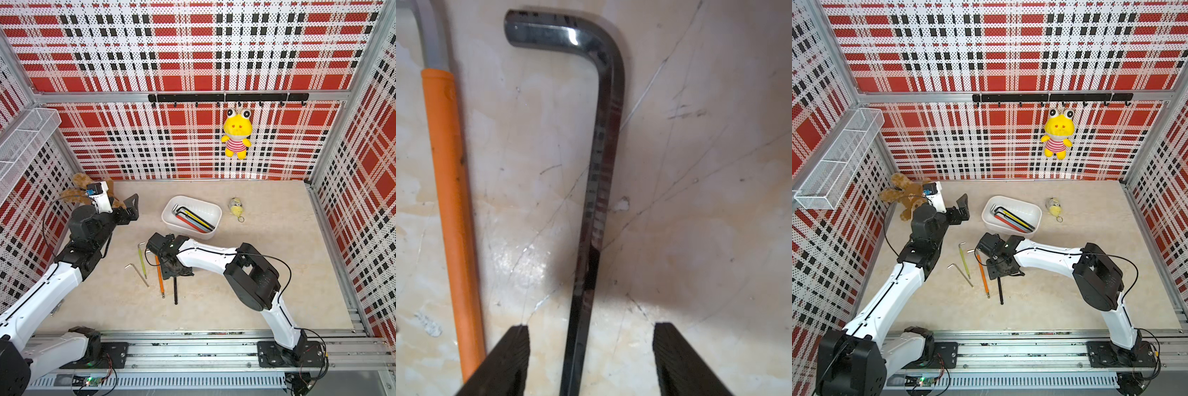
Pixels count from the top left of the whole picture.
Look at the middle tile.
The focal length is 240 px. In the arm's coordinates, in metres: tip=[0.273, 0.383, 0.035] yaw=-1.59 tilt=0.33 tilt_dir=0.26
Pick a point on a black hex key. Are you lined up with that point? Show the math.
Black hex key: pixel (609, 109)
Where the gripper would land: (591, 317)
Gap right in the image ≈ 0.007 m
Gap up in the image ≈ 0.086 m
Image right, in the arm's axes = (cos(yaw), sin(yaw)) = (cos(-1.59), sin(-1.59)) = (-0.019, -1.000)
Image up, in the arm's axes = (-sin(yaw), cos(yaw)) = (1.000, -0.019)
Move = gap right * image right + gap up * image up = 0.007 * (-0.019, -1.000) + 0.086 * (1.000, -0.019) = (0.086, -0.009) m
New position = tip + move = (0.273, 0.383) + (0.086, -0.009) = (0.359, 0.374) m
Length of the move = sqrt(0.086^2 + (-0.009)^2) = 0.086 m
Lined up (within 0.02 m)? 0.086 >= 0.02, so no
